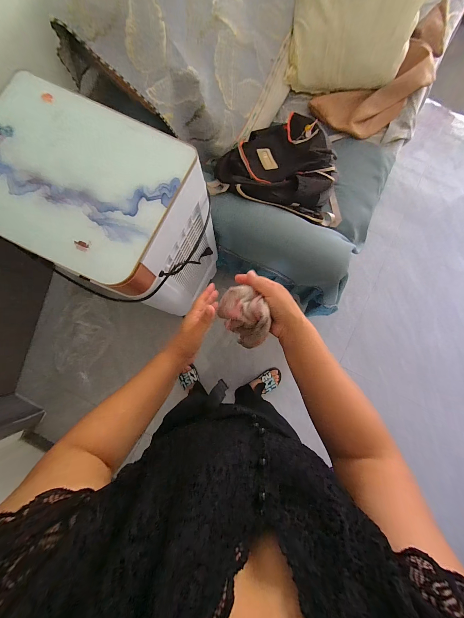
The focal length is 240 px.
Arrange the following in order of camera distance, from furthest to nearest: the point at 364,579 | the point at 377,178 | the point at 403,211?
the point at 403,211 → the point at 377,178 → the point at 364,579

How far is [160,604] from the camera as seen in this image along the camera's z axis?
0.134m

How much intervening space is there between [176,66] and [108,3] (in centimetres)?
16.7

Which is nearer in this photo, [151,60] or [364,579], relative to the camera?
[364,579]

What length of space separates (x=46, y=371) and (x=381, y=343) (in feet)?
6.482

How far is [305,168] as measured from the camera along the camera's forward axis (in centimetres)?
88.5

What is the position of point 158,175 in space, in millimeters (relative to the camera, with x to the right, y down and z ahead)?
(-146, -264, 465)

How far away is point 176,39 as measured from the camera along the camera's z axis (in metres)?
0.596

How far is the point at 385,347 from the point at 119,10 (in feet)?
5.543

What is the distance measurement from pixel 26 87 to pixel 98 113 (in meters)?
0.173

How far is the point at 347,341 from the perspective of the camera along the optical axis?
1.388 metres

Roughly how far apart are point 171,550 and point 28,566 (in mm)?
81

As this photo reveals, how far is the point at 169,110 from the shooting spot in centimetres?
67.5

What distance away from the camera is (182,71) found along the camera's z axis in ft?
2.072

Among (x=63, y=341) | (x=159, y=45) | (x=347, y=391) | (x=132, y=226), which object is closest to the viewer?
(x=347, y=391)

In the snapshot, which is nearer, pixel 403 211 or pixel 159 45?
pixel 159 45

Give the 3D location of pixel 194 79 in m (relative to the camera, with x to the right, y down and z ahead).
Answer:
(-0.106, -0.641, 0.655)

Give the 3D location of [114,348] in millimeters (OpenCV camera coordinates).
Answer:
(-682, 231, 1362)

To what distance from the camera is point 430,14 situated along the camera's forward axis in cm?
95.7

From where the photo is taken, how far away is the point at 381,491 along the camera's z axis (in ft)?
0.892

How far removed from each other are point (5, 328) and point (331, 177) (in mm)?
1569

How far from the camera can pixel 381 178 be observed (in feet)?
3.193

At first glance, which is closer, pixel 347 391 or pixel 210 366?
pixel 347 391
